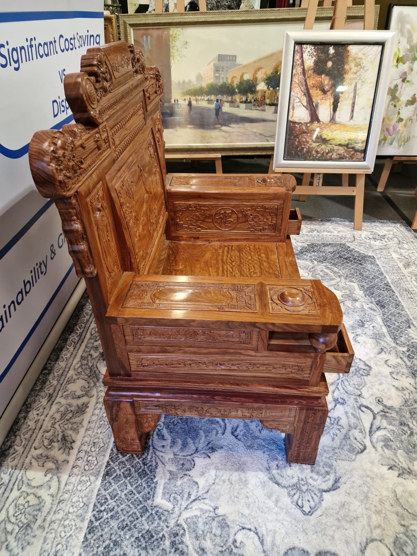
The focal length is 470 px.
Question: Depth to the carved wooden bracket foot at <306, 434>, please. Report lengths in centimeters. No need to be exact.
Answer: around 135 centimeters

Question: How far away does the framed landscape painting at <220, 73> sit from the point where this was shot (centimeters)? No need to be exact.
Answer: around 262 centimeters

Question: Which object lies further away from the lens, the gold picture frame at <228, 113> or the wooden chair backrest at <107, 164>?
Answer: the gold picture frame

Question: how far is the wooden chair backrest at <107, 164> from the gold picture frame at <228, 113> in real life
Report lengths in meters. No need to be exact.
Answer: around 1.71 meters

